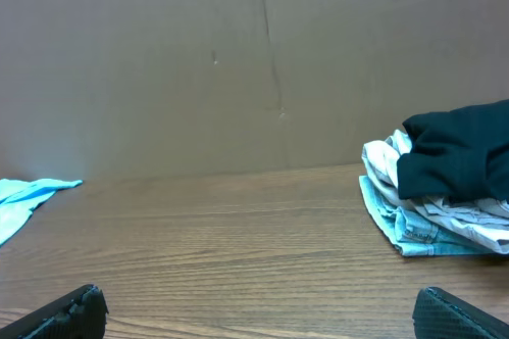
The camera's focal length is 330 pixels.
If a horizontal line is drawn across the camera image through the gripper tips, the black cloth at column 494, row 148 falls above it.
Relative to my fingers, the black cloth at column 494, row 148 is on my right.
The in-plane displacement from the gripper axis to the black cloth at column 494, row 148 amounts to 0.216m right and 0.027m down.
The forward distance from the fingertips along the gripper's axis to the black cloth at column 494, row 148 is 0.219m.
